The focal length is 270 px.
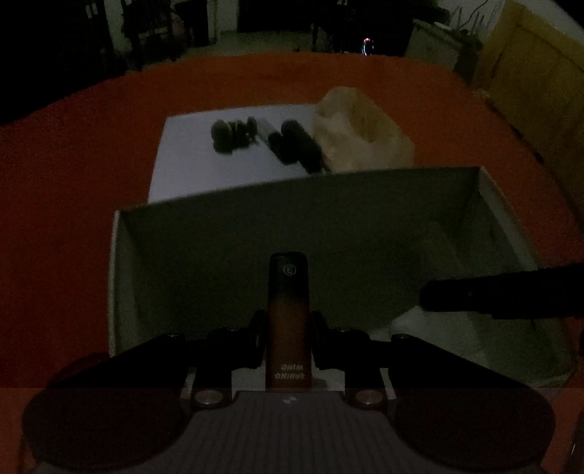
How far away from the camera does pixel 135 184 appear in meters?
0.34

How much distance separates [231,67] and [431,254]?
0.64 meters

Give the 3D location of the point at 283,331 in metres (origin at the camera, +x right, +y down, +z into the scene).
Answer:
(-0.003, 0.035, 0.124)

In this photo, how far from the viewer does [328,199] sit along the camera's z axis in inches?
8.69

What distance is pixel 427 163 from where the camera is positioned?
413 millimetres

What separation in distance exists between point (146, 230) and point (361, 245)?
0.705 ft

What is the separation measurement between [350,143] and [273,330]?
25.4 cm

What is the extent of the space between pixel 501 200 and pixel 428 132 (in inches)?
13.10

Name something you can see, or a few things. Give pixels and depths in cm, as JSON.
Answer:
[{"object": "white sheet", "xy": [190, 156], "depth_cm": 33.9}]

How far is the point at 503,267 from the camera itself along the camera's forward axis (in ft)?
0.74

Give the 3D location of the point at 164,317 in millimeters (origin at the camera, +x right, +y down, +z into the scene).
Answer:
(-109, 53, 217)

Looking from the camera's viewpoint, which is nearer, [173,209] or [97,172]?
[173,209]

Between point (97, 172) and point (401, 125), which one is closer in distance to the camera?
point (97, 172)

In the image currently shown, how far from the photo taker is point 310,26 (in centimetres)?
204.1

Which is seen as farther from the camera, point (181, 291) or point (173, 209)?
point (181, 291)

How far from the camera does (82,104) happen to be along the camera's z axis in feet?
1.61

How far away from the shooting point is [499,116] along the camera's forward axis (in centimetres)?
61.9

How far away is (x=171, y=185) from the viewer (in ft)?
1.02
